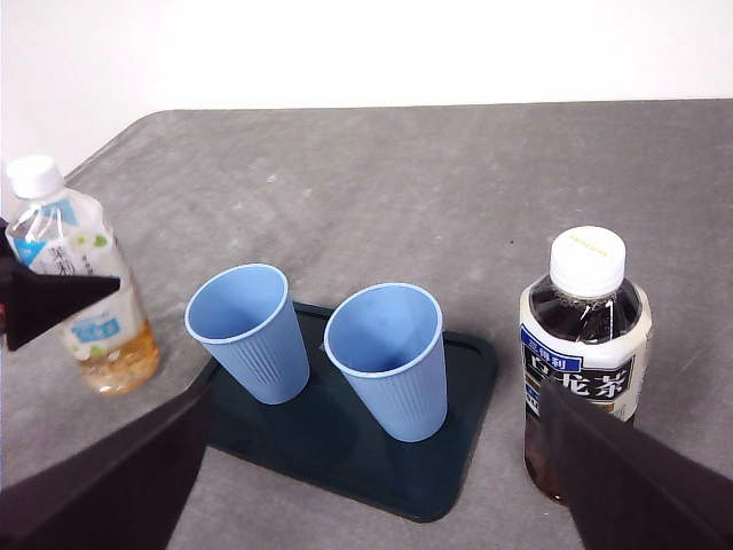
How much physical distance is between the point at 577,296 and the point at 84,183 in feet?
2.746

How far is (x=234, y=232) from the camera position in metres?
0.652

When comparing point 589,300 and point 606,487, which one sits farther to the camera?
point 589,300

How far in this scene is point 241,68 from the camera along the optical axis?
0.838 meters

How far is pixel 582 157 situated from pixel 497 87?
0.181m

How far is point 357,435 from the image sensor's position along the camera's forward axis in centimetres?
41.2

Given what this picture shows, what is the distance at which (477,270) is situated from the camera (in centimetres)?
51.8

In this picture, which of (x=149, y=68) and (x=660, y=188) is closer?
(x=660, y=188)

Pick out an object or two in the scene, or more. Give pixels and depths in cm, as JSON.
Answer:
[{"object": "tilted bottle", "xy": [101, 325], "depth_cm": 42.7}]

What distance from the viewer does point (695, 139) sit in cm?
58.8

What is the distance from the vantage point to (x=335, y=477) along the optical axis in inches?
15.39

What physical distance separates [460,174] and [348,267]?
0.194 meters

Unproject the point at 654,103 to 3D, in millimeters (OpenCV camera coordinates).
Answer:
(352, -214, 655)

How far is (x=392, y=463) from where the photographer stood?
0.389 m

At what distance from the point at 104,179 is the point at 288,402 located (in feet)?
1.932

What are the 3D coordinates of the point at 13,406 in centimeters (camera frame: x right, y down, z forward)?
(-36.7, 13.5, 52.3)

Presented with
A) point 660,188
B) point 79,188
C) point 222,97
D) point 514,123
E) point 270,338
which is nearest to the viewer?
point 270,338

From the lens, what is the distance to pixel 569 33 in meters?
0.640
